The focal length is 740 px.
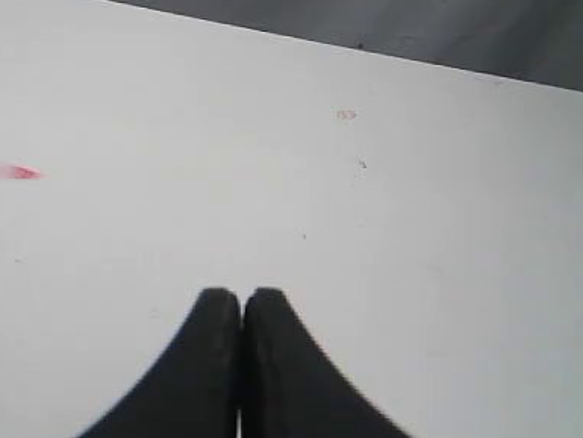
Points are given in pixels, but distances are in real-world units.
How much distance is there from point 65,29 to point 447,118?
31.6cm

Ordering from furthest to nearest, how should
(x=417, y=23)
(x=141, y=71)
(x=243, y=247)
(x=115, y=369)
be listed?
(x=417, y=23)
(x=141, y=71)
(x=243, y=247)
(x=115, y=369)

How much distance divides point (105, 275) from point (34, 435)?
0.10 meters

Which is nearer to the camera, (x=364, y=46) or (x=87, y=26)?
(x=87, y=26)

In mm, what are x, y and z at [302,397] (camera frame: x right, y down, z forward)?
(1, 20, 84)

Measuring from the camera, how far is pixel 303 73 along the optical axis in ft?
2.00

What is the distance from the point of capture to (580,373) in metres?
0.39

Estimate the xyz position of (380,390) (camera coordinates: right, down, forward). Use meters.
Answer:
(0.041, 0.079, 0.359)

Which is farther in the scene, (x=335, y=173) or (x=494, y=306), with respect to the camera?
(x=335, y=173)

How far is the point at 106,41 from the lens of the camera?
591 mm

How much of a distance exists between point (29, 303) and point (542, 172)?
37.1 cm

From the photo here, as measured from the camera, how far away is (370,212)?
1.543ft

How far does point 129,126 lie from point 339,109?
16.6cm

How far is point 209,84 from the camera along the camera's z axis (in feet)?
1.86

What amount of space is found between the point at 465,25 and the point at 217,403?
38.34 inches

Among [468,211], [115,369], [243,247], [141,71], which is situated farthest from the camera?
[141,71]

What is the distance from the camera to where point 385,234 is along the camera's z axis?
456mm

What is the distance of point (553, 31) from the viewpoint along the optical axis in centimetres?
98.7

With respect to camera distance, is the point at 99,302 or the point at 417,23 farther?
the point at 417,23

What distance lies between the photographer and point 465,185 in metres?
0.52

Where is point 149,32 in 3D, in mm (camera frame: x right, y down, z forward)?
(-121, -159, 621)

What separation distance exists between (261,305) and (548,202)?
446 mm

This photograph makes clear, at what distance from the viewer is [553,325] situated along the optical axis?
0.42m
